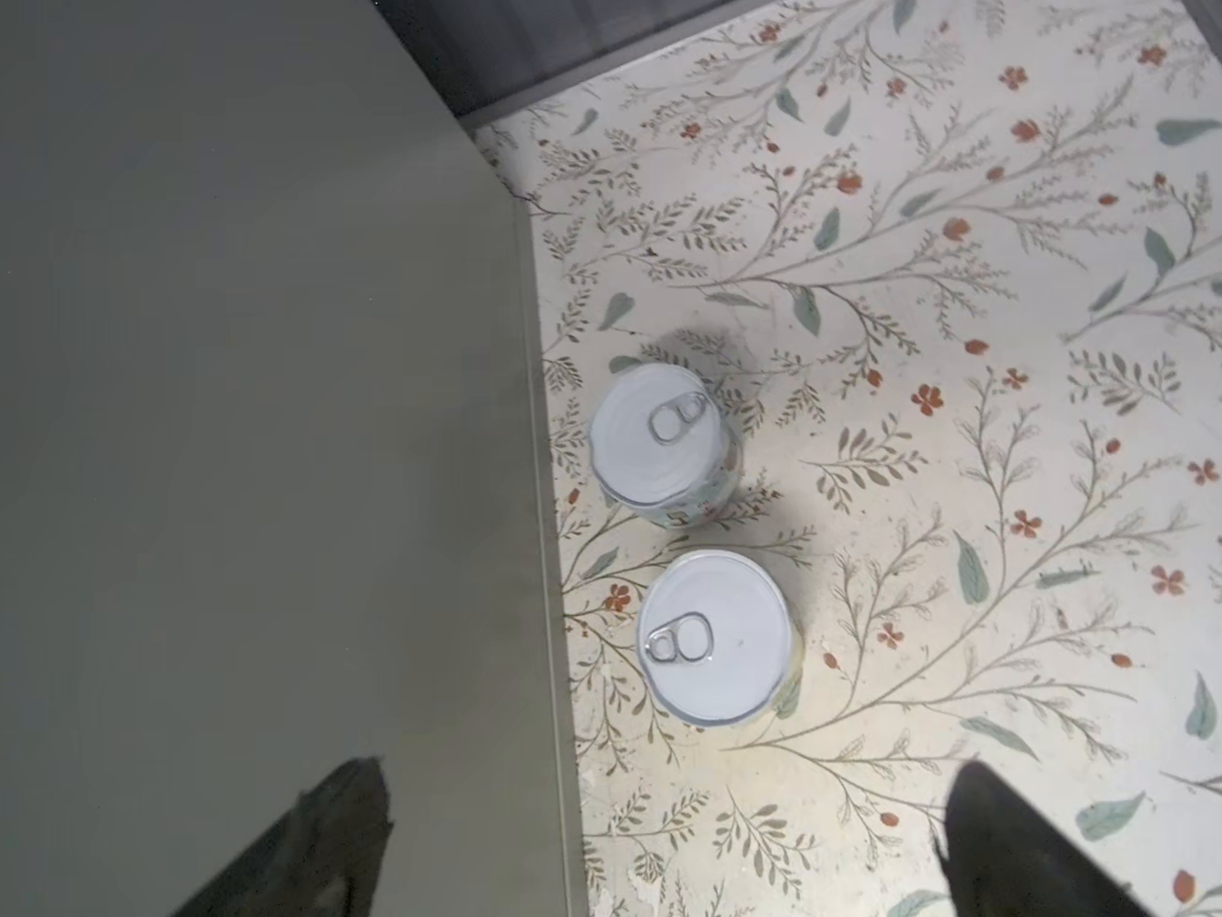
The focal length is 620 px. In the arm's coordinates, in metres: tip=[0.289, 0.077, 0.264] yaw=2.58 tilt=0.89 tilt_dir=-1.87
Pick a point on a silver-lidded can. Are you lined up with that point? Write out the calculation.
Silver-lidded can: pixel (662, 436)
Where the gripper would land, going straight down: (803, 735)
Error right in the image ≈ -0.056 m
Error up in the image ≈ 0.138 m
Image right, in the arm's axes = (cos(yaw), sin(yaw)) = (cos(2.58), sin(2.58)) = (-0.846, 0.533)
Image up, in the arm's axes = (-sin(yaw), cos(yaw)) = (-0.533, -0.846)
Move = error right × image right + error up × image up = -0.056 × (-0.846, 0.533) + 0.138 × (-0.533, -0.846) = (-0.026, -0.147) m
Target = tip + move = (0.289, 0.077) + (-0.026, -0.147) = (0.263, -0.070) m
Length of the move = √((-0.026)² + (-0.147)²) = 0.149 m
Lined up (within 0.02 m)? 0.149 ≥ 0.02, so no
